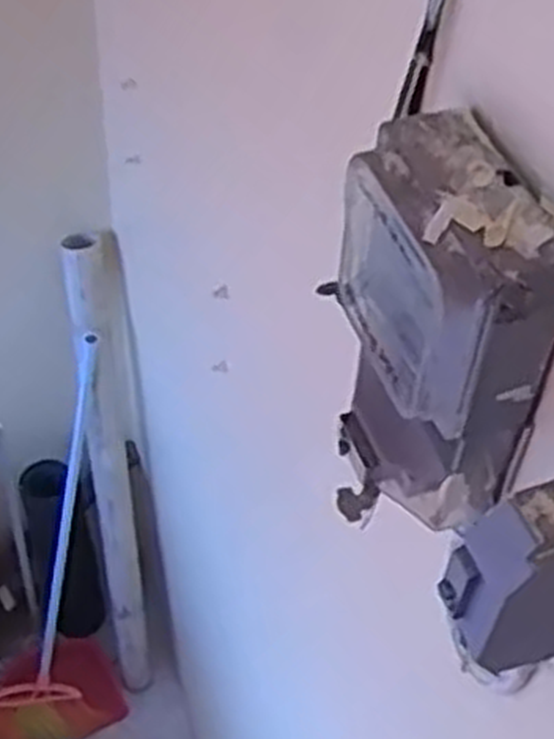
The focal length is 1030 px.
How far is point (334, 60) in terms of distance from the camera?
5.781 ft

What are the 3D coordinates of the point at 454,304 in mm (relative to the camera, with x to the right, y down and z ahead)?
(83, -30, 500)

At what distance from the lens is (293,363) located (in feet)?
7.283

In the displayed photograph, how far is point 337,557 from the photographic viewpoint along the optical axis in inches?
99.18

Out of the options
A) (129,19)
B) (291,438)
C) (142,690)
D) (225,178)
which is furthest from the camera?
(142,690)

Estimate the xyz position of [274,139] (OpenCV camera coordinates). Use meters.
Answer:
(-0.006, -0.392, 1.808)

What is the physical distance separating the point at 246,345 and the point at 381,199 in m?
1.638

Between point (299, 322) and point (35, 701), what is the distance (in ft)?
4.152

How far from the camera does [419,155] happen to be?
1.759 feet

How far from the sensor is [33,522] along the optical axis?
2.549 meters

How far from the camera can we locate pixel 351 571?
2522 millimetres

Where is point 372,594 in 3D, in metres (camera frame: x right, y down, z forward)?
(0.233, 0.553, 2.526)

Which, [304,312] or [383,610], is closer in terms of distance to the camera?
[304,312]

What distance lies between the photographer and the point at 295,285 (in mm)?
2070

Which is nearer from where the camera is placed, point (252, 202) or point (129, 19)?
point (129, 19)

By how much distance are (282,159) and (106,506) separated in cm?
103.3

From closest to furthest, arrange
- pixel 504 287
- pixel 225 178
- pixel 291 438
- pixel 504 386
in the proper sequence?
1. pixel 504 287
2. pixel 504 386
3. pixel 225 178
4. pixel 291 438

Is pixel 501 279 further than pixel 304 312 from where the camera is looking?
No

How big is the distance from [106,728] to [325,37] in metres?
1.861

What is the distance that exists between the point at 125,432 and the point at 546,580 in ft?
6.217

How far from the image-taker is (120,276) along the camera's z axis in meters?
2.031

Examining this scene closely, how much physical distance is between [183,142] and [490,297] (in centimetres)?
128.8

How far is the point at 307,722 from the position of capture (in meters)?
2.529
